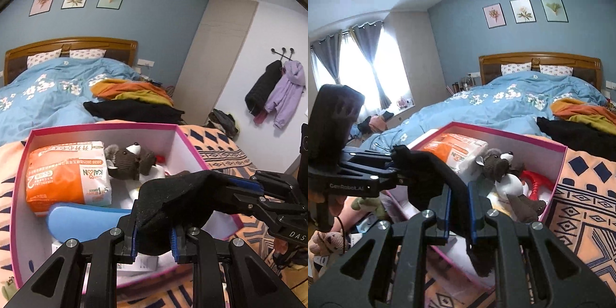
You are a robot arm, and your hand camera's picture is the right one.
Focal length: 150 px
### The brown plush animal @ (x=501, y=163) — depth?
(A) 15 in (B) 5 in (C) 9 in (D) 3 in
C

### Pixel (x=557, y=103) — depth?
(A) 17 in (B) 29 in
B

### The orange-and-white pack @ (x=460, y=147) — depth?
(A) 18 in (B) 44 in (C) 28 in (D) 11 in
D

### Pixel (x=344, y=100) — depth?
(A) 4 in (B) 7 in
A

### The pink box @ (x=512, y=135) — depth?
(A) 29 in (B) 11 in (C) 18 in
B

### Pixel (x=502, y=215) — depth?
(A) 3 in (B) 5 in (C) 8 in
A

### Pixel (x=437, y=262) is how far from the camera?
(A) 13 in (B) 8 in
B

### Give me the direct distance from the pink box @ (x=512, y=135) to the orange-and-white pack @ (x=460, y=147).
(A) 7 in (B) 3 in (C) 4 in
C

